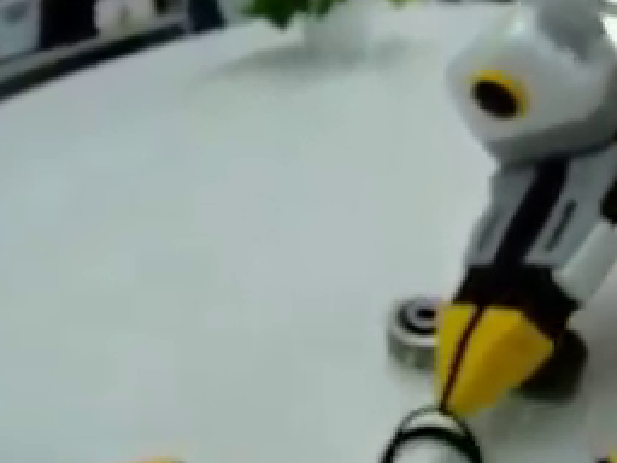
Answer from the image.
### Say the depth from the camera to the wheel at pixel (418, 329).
258 mm.

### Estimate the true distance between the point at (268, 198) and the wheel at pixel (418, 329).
223 mm.

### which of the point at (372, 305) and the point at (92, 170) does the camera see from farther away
The point at (92, 170).

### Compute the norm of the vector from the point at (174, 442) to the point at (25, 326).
162 mm.

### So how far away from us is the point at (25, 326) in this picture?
318 mm.

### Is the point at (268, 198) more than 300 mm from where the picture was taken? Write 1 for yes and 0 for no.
1

